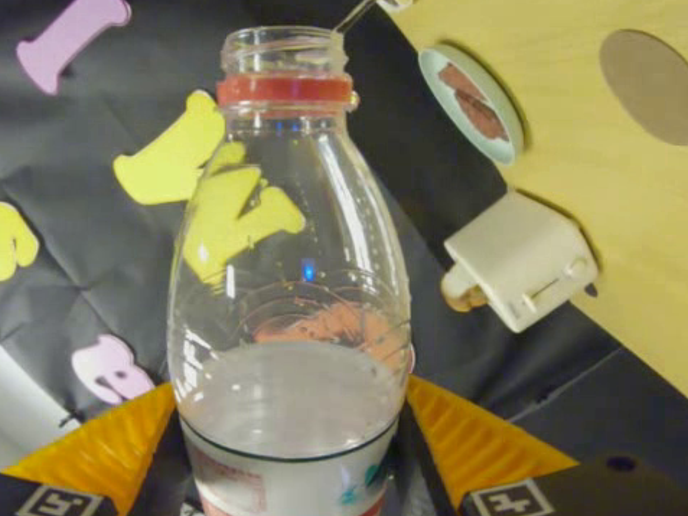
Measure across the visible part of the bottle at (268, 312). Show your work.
Real size ≈ 5.6 cm
Opposite edges: (169, 320), (409, 301)
Size in pixels = √((409 - 169)² + (320 - 301)²) = 241 px
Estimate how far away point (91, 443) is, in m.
0.096
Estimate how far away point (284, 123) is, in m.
0.100
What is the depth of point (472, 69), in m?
0.484
